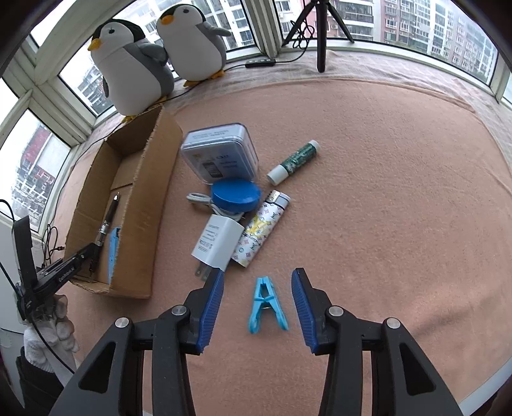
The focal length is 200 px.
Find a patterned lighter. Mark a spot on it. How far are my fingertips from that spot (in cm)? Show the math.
Where the fingertips would meet: at (258, 276), depth ≈ 12.9 cm
Patterned lighter: at (261, 229), depth ≈ 18.7 cm
Ahead = object depth - fingertip depth = 18.7 - 12.9 = 5.8 cm
Right of the fingertips ≈ 0.3 cm
Down from the fingertips ≈ -2.9 cm
Distance = √(ahead² + right² + down²) = √(5.8² + 0.3² + (-2.9)²) = 6.5 cm
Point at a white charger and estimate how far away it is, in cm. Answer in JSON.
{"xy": [217, 243], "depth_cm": 17.2}
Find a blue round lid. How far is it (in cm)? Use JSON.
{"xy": [236, 191], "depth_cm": 19.0}
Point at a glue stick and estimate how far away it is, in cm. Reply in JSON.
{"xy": [293, 161], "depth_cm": 20.3}
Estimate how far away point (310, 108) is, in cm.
24.9
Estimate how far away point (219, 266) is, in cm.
17.1
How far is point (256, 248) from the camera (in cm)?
18.5
